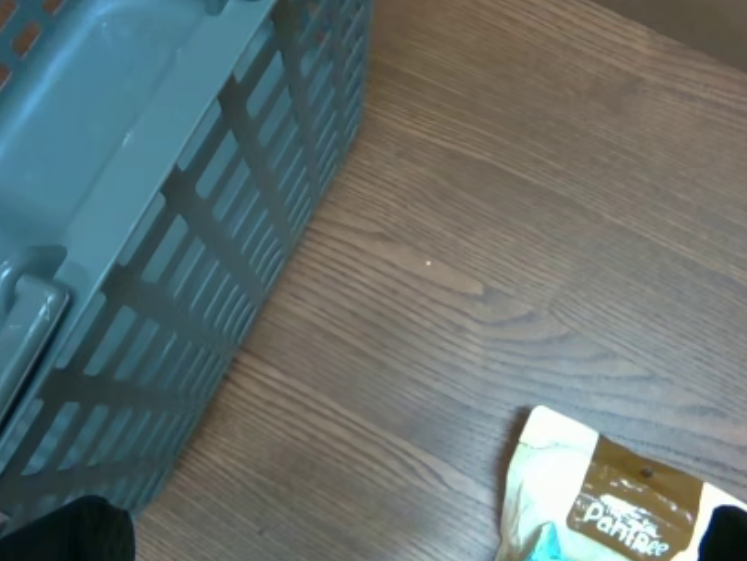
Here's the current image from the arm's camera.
[request] Hey, can you tell whether the gripper is left or right of the snack bag @ <609, 514> in this picture?
1) left 2) right
[reply] 1)
[request] In this wrist-camera shot, is the snack bag @ <609, 514> to the right or the left of the grey slatted basket @ <88, 139>?
1) right 2) left
[reply] 1)
[request] If the robot picked up the grey slatted basket @ <88, 139> and carried it over to the snack bag @ <609, 514>, would it move up or down in the image?
1) up 2) down
[reply] 2)
